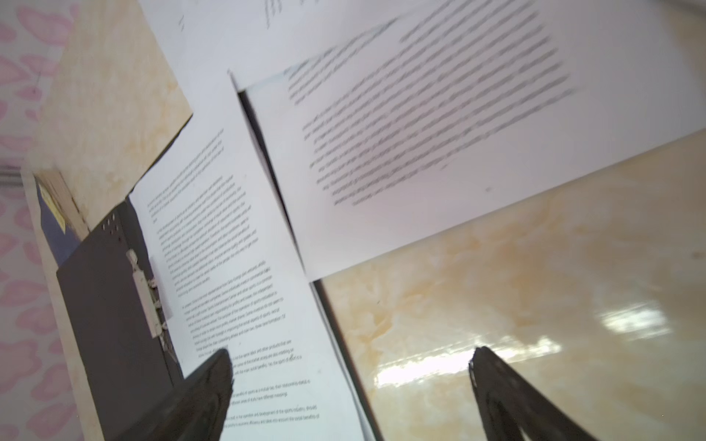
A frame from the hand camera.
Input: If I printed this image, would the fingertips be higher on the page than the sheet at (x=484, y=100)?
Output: no
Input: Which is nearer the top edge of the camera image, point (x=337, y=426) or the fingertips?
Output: the fingertips
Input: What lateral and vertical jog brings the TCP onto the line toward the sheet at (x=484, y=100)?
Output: 7.2 cm to the right, 8.3 cm up
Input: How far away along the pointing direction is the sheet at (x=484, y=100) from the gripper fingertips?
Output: 8.1 cm
